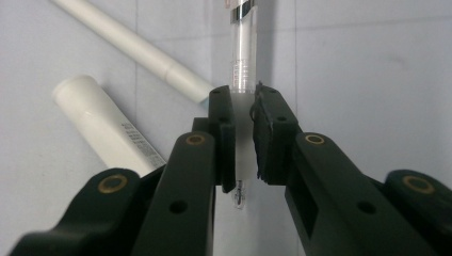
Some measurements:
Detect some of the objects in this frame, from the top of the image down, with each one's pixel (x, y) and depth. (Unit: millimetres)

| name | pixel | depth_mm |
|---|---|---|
| white tube | [165, 67] | 125 |
| white tube | [97, 117] | 120 |

